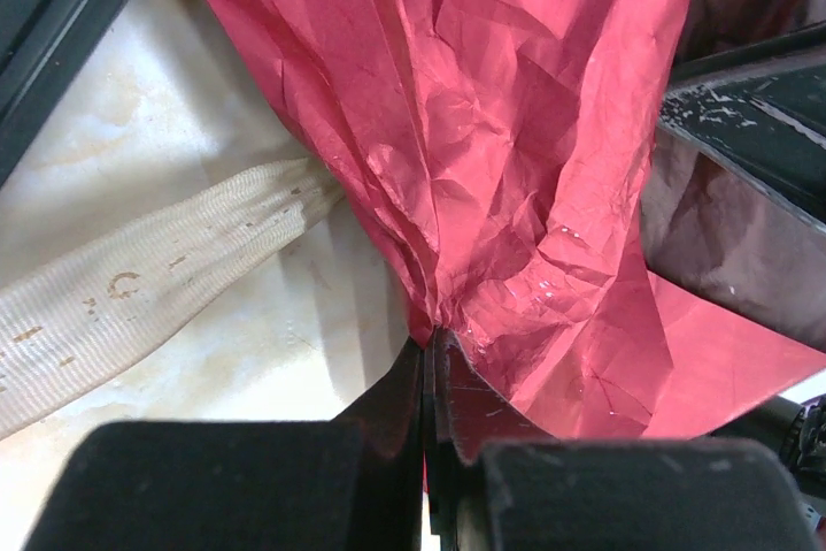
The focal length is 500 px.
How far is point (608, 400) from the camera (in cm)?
22.3
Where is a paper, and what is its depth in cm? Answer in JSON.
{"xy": [470, 106], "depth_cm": 13.3}
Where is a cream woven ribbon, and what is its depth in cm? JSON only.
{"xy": [51, 336], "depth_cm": 9.8}
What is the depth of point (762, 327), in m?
0.249
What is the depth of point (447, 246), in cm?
13.5
